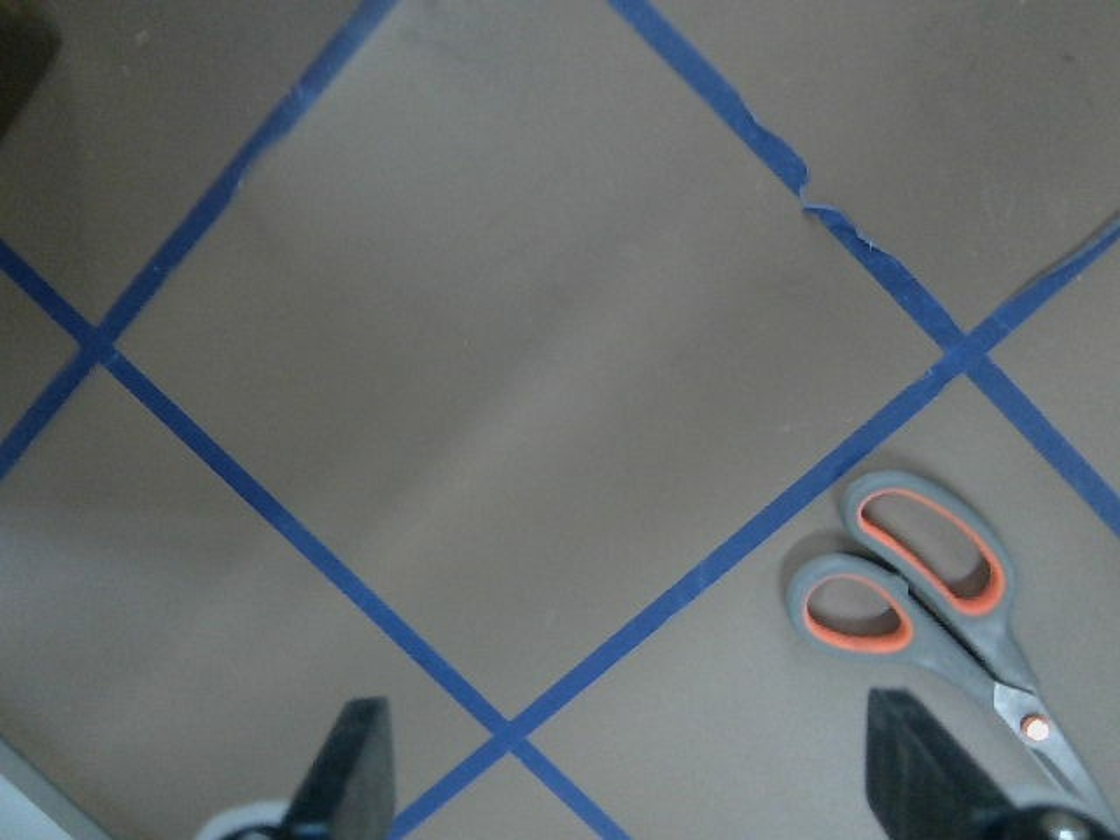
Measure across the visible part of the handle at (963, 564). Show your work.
Actual span ≈ 3.5 cm
Endpoints: (926, 603), (994, 534)
Span in the image = √((994 − 926)² + (603 − 534)²) = 97 px
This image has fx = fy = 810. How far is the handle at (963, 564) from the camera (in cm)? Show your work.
Depth = focal length × actual span ÷ span in the image = 810 × 3.5 ÷ 97 = 29.2 cm
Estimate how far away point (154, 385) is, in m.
0.331
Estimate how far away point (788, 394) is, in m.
0.302
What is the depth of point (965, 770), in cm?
11.6
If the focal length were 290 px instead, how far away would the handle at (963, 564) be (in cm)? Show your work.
Depth = focal length × actual span ÷ span in the image = 290 × 3.5 ÷ 97 = 10.5 cm
